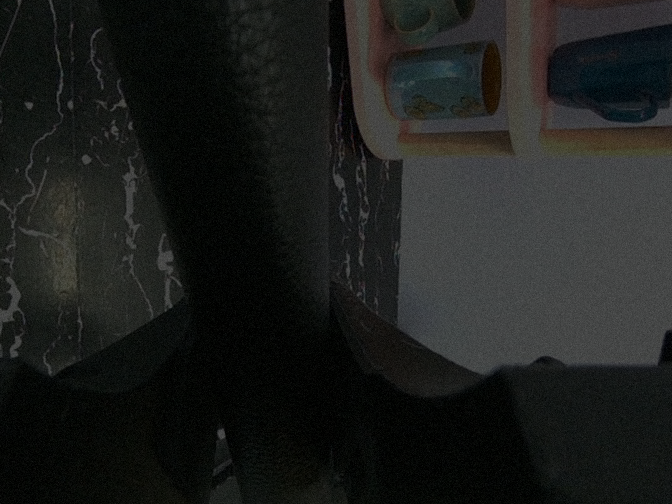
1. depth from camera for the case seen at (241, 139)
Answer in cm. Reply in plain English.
In this image, the depth of the case seen at (241, 139) is roughly 6.7 centimetres.
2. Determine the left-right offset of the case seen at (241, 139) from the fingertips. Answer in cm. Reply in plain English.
To line the gripper up with the case seen at (241, 139), it needs to move 0.3 centimetres to the left.
